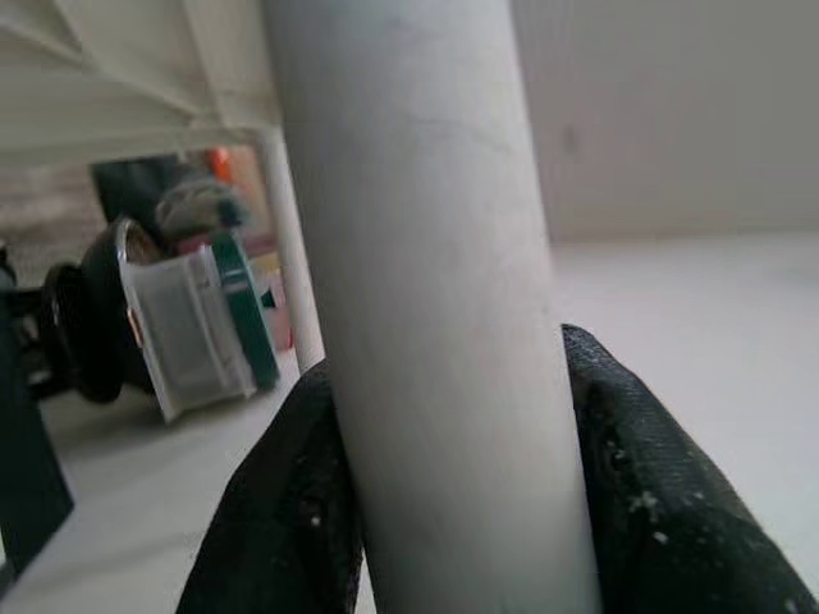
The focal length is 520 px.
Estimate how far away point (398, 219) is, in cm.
5.8
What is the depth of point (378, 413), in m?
0.06
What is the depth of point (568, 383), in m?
0.07
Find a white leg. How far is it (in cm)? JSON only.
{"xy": [407, 127], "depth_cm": 5.7}
